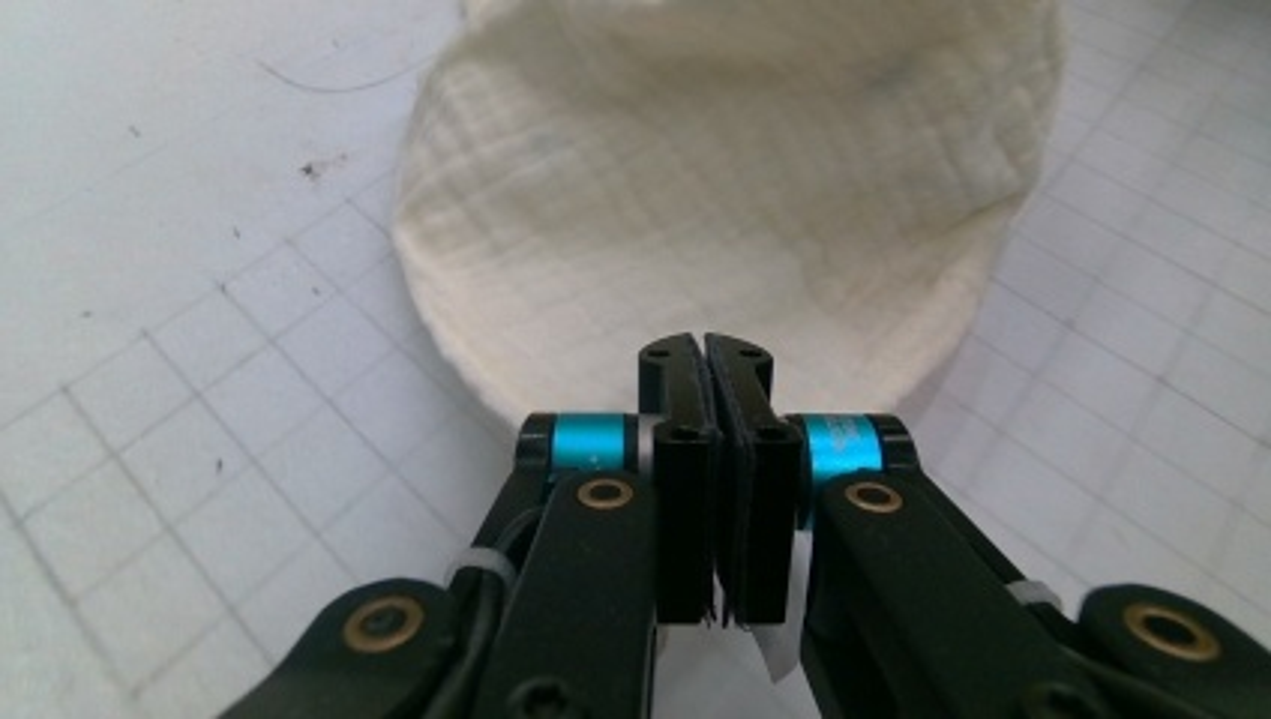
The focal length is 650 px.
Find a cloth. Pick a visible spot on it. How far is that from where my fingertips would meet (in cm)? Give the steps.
Where the fingertips would meet: at (691, 402), depth ≈ 11.4 cm
Cloth: at (744, 169), depth ≈ 18.3 cm
Forward = object depth - fingertip depth = 18.3 - 11.4 = 6.9 cm
Right of the fingertips ≈ 2.1 cm
Down from the fingertips ≈ -6.1 cm
Distance = √(forward² + right² + down²) = √(6.9² + 2.1² + (-6.1)²) = 9.4 cm
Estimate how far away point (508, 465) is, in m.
0.14
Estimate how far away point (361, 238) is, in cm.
17.3
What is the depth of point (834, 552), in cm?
6.7
